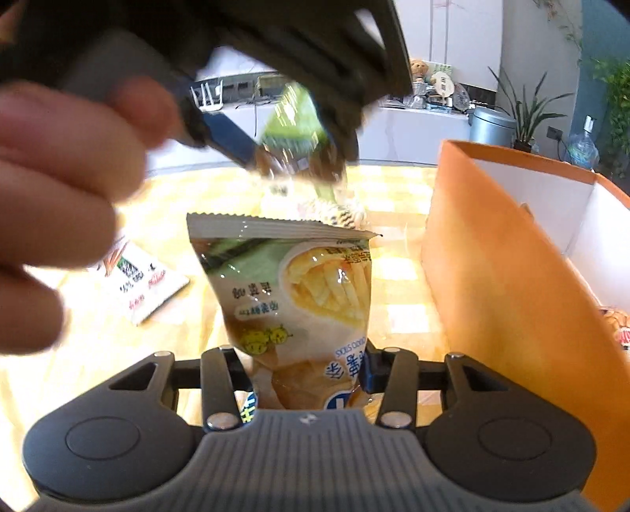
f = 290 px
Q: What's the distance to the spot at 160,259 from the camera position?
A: It's about 11.1 inches away.
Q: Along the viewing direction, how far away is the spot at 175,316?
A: Approximately 8.8 inches.
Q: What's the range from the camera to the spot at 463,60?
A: That's 49.4 inches.
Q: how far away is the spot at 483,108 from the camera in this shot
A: 46.7 inches, roughly.
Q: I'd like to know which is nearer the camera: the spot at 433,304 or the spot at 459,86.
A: The spot at 433,304.
